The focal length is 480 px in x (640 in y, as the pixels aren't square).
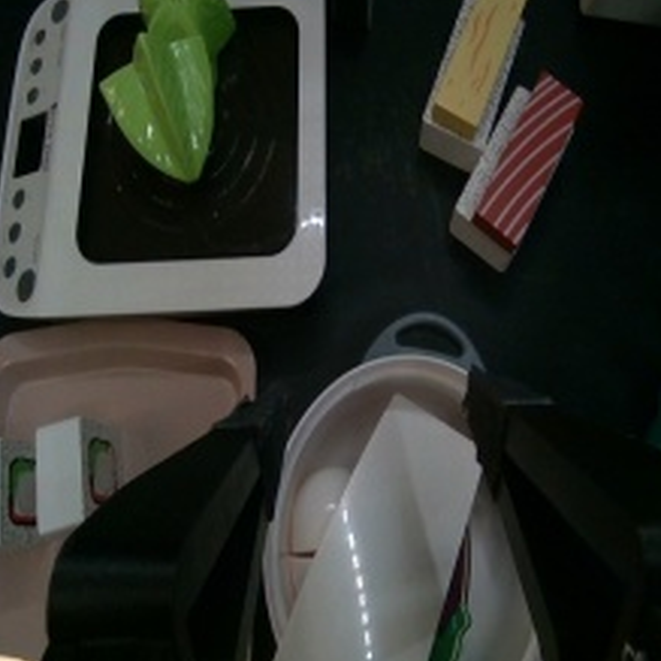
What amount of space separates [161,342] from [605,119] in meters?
0.277

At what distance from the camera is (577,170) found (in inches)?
10.58

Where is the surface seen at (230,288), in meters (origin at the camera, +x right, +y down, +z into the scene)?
(-0.050, -0.016, 0.242)

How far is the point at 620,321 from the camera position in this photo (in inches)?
9.70

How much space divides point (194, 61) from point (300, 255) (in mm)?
91

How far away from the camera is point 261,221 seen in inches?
9.93

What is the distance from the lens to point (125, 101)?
9.63 inches

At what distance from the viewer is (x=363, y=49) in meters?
0.300

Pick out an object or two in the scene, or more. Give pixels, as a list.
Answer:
- white bowl (387, 562)

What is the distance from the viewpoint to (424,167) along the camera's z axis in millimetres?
277

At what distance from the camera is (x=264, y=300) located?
24.0 cm

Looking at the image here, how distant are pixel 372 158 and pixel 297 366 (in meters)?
0.104

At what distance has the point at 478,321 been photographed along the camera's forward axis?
253 mm

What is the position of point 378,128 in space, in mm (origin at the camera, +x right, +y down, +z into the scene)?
(29, -91, 286)

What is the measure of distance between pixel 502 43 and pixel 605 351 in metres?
0.137
